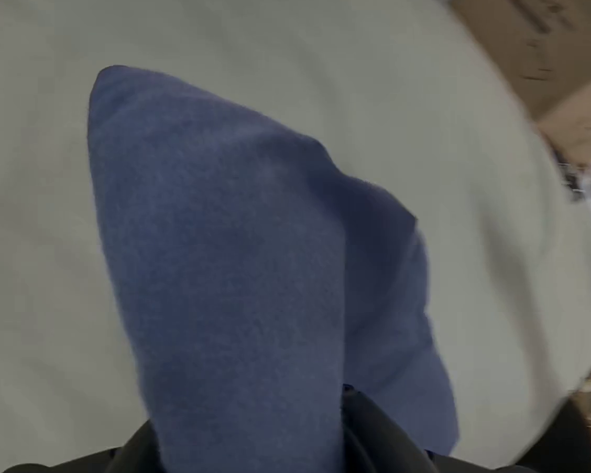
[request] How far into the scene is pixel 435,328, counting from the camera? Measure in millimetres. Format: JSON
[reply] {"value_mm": 235}
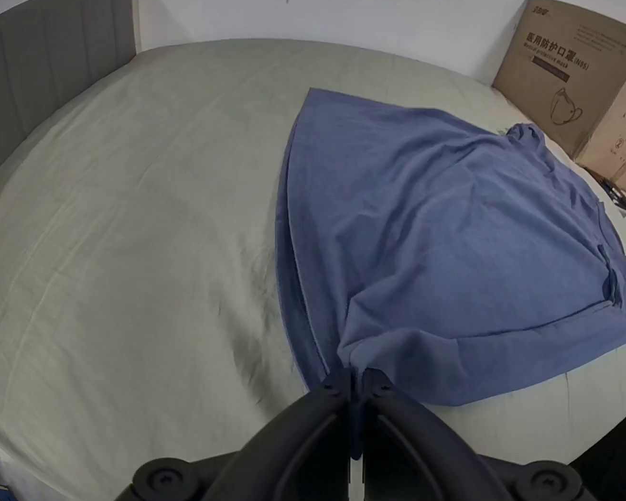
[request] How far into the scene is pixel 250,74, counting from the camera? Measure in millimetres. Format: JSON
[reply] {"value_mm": 499}
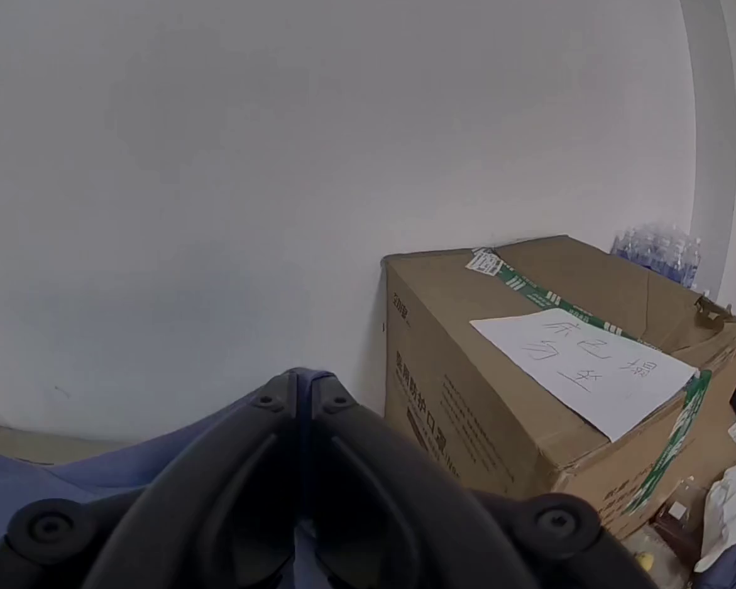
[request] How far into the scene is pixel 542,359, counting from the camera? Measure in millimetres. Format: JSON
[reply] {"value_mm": 432}
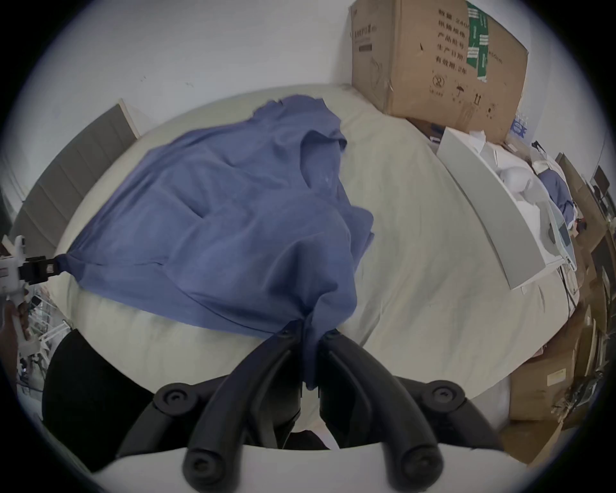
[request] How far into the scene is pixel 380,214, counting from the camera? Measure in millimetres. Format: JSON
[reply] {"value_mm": 194}
